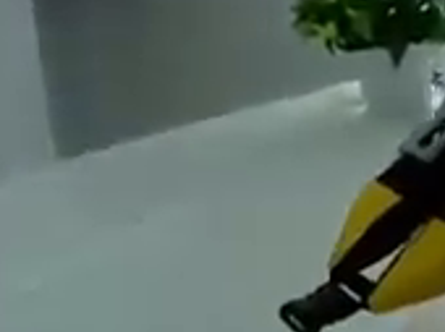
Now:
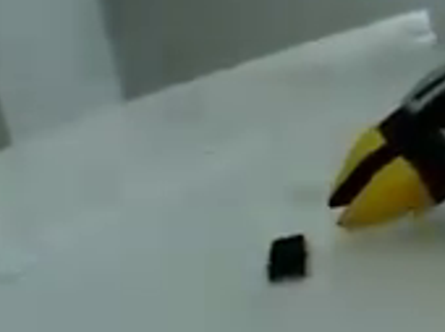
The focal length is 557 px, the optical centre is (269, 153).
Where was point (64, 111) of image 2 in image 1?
[0, 163]
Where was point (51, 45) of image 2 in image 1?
out of view
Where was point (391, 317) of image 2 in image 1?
out of view
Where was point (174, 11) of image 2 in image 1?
[114, 70]
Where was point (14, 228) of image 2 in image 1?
out of view
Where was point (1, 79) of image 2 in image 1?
out of view
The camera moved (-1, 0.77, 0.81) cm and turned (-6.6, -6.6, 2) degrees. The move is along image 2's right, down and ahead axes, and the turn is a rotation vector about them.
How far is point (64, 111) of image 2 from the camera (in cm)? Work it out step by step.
Match in image 1: (0, 163)
Lens distortion: too large to triangulate
Estimated depth ≈ 283.3 cm
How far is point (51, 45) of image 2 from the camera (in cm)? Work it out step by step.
Match in image 1: out of view, so can't triangulate
Estimated depth ≈ 277.4 cm
